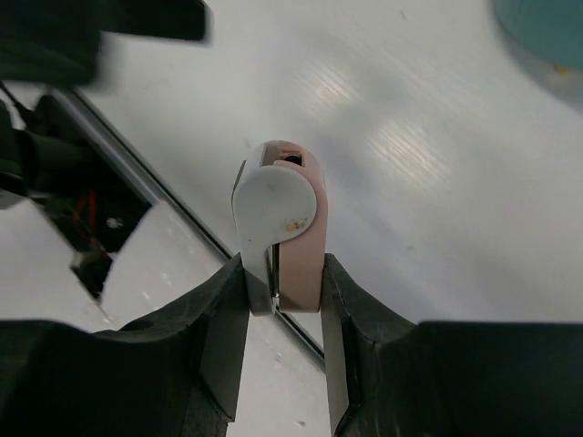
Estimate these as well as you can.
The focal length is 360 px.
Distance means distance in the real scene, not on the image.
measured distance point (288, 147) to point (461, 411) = 101 mm
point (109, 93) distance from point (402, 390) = 427 mm
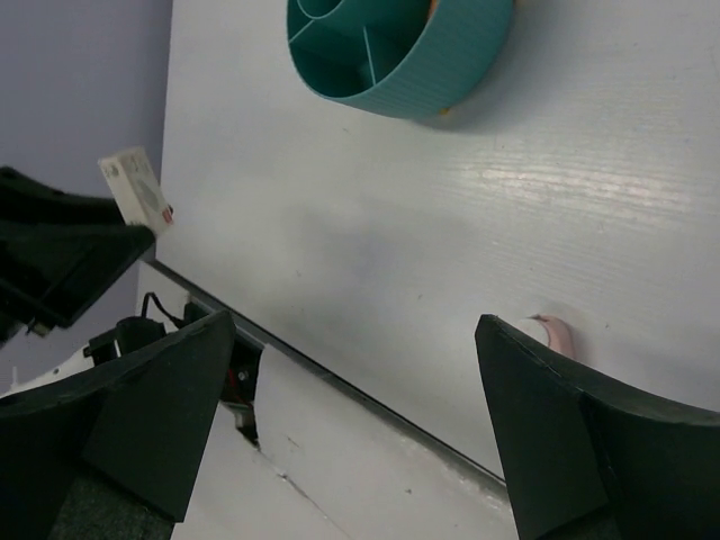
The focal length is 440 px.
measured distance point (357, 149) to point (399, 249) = 107 mm
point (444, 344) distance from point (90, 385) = 299 mm
